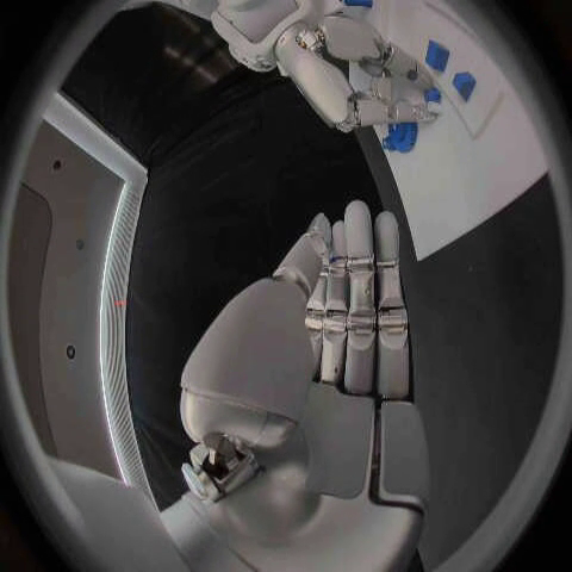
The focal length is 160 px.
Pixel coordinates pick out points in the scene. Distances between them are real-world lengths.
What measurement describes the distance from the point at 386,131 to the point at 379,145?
0.253 feet

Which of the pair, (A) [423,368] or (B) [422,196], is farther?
(A) [423,368]

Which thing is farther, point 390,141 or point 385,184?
point 385,184

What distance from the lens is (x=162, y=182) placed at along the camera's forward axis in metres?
1.15

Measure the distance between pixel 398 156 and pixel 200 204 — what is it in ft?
3.80

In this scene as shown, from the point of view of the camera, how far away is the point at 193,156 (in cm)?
104.7

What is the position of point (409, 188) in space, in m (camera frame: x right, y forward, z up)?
(0.189, 0.193, 0.121)

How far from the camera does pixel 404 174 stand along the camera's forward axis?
7.66 inches

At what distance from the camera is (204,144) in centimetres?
101.8

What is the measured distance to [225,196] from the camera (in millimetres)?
939

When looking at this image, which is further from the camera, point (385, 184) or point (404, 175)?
point (385, 184)

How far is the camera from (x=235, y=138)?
3.085 feet

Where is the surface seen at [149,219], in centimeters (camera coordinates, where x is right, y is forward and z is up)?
(-129.8, 111.0, 48.6)

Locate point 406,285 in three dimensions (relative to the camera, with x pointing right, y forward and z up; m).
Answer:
(0.245, 0.281, -0.001)

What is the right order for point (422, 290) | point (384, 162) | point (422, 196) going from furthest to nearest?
1. point (384, 162)
2. point (422, 290)
3. point (422, 196)

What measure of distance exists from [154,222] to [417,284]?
5.669ft

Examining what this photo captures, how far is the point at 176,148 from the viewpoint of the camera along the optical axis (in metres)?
1.12

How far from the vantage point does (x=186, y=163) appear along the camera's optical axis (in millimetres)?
1066

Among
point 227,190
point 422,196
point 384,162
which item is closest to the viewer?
point 422,196

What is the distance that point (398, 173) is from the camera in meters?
0.21

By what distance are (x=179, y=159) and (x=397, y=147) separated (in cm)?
167.8

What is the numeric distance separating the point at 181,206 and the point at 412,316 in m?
1.42

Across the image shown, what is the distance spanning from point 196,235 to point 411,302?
112.1 centimetres
